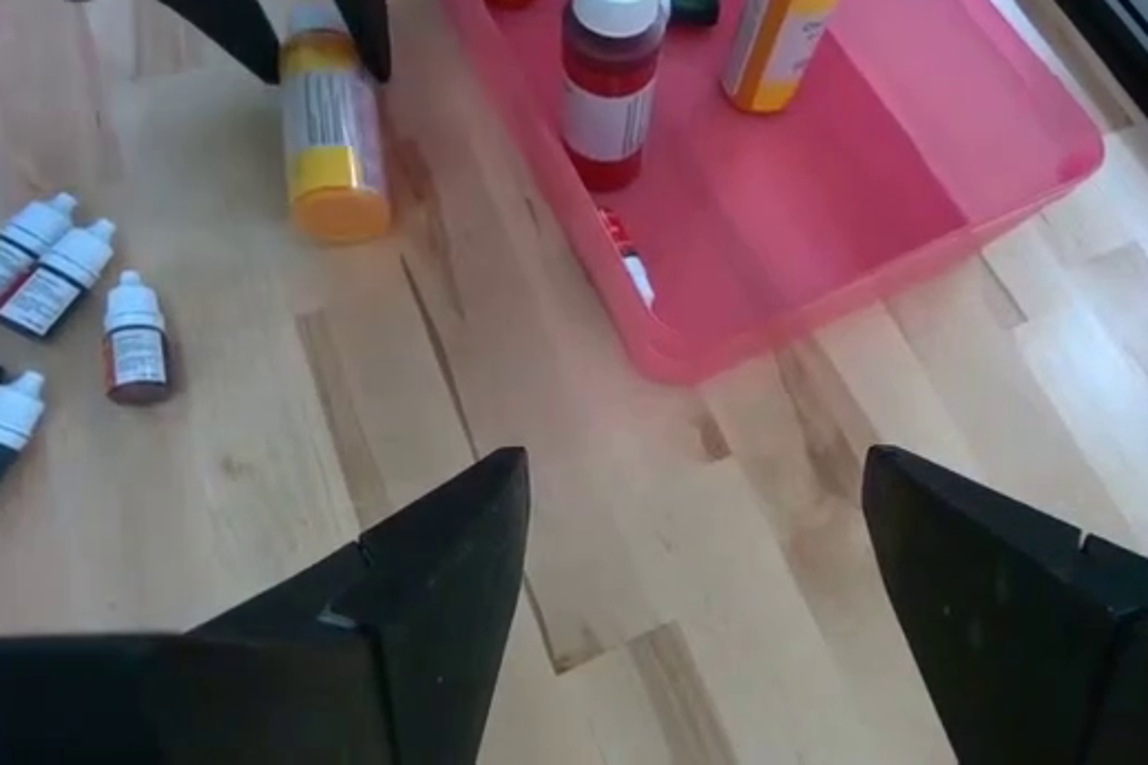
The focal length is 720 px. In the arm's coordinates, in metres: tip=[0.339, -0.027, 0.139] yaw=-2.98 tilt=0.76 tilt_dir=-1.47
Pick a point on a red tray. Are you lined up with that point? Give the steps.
Red tray: at (938, 169)
Spot straight below the gripper: (651, 589)
Gap right in the image ≈ 0.131 m
Gap up in the image ≈ 0.183 m
Image right, in the arm's axes = (cos(yaw), sin(yaw)) = (cos(-2.98), sin(-2.98)) = (-0.987, -0.161)
Image up, in the arm's axes = (-sin(yaw), cos(yaw)) = (0.161, -0.987)
Move = gap right * image right + gap up * image up = 0.131 * (-0.987, -0.161) + 0.183 * (0.161, -0.987) = (-0.100, -0.202) m
Goal = tip + move = (0.339, -0.027) + (-0.100, -0.202) = (0.239, -0.229) m
Distance to move = sqrt((-0.100)^2 + (-0.202)^2) = 0.225 m
Lined up (within 0.02 m)? 0.225 >= 0.02, so no
